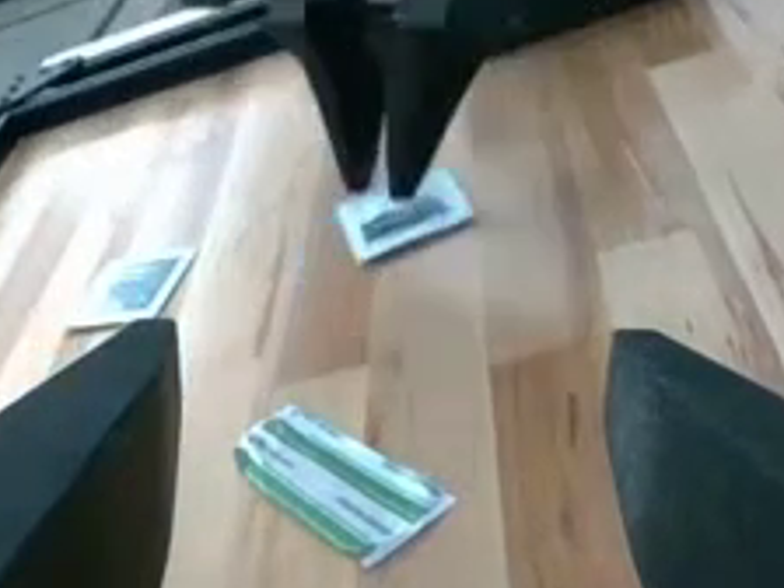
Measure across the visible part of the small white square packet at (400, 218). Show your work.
Real span ~ 5.8 cm
Opposite edges: (343, 235), (468, 200)
Span in the image = sqrt((468 - 343)**2 + (235 - 200)**2) = 130 px
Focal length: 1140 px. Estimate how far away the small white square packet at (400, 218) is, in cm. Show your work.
Distance from the camera = focal length * real span / span in the image = 1140 * 5.8 / 130 = 50.9 cm
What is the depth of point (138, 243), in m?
0.598
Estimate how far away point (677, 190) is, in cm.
45.2
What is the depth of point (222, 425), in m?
0.421
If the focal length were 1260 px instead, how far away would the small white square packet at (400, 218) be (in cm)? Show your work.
Distance from the camera = focal length * real span / span in the image = 1260 * 5.8 / 130 = 56.2 cm
